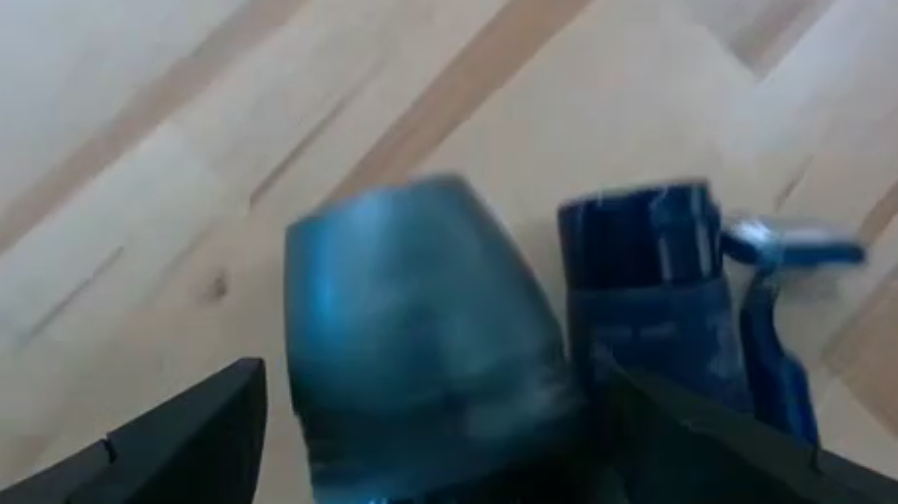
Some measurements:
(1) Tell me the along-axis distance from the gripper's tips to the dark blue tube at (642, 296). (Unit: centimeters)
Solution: 0.9 centimeters from the fingertips.
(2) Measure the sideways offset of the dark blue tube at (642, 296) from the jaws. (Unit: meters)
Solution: Close to 0.036 meters to the right.
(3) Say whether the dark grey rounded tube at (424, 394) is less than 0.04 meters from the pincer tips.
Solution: yes
